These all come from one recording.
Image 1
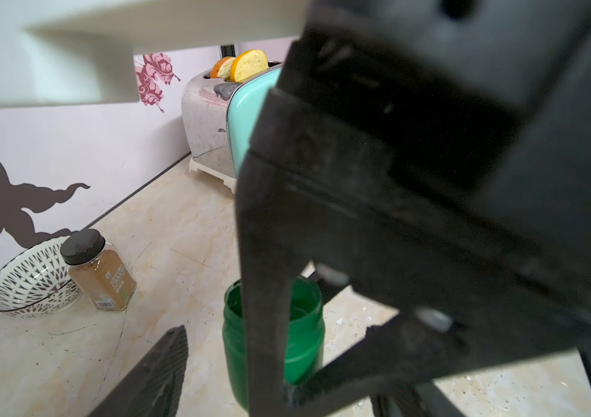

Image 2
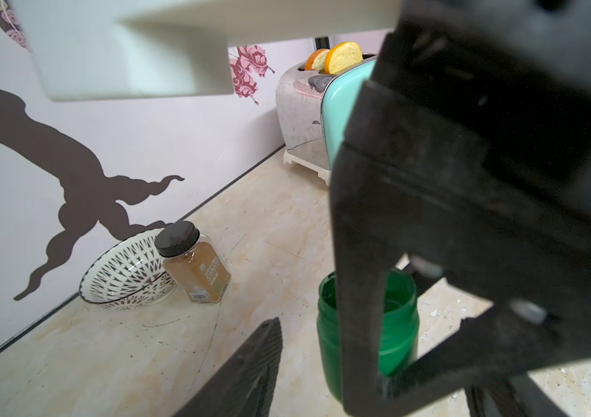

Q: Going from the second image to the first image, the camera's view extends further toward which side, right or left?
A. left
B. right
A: B
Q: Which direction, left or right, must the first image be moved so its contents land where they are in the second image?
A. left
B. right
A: B
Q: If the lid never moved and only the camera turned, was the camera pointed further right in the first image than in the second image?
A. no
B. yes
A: B
